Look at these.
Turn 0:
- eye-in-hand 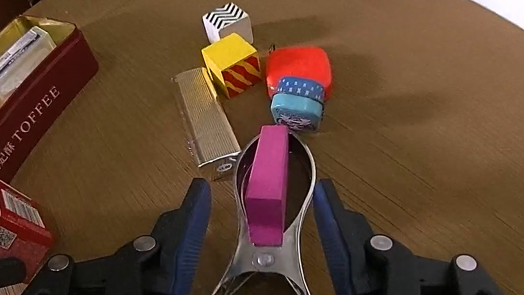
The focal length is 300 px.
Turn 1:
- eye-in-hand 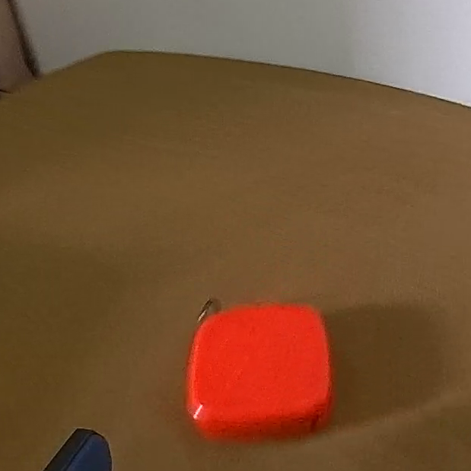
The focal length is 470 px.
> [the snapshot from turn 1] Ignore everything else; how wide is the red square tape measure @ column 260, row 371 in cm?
4.7 centimeters
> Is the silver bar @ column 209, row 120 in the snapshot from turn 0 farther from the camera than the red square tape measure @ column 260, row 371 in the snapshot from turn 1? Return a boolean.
True
